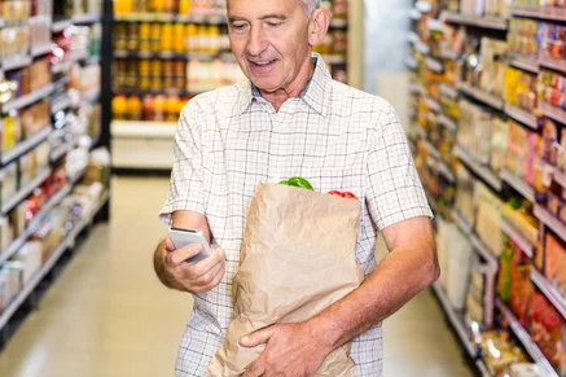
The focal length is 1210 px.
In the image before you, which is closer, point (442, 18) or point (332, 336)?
point (332, 336)

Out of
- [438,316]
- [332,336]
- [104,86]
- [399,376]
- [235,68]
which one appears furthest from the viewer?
[235,68]

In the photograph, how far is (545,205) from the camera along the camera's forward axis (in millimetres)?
5127

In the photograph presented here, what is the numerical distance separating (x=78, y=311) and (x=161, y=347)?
97 centimetres

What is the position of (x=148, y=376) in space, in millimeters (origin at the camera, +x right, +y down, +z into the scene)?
(-685, 955, 6131)

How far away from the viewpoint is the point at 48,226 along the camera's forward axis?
7892 millimetres

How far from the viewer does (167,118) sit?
13.2 m

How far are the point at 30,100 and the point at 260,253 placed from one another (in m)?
5.28

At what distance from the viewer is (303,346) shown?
7.15 feet

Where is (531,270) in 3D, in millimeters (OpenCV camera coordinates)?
(1086, 356, 5272)

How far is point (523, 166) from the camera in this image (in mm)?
5517

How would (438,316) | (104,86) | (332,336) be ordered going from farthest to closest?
(104,86), (438,316), (332,336)

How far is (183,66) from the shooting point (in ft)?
43.0

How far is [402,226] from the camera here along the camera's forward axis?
240cm

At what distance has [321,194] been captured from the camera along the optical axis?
226cm

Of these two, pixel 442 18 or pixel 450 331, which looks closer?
pixel 450 331

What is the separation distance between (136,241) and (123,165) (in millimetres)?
3582

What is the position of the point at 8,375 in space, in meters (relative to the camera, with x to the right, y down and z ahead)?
(-1.39, 0.95, 6.12)

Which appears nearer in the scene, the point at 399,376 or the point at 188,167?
the point at 188,167

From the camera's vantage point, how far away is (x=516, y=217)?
5646mm

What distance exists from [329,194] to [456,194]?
5.62 m

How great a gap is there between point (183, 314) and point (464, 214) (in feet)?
5.94

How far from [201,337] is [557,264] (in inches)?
106
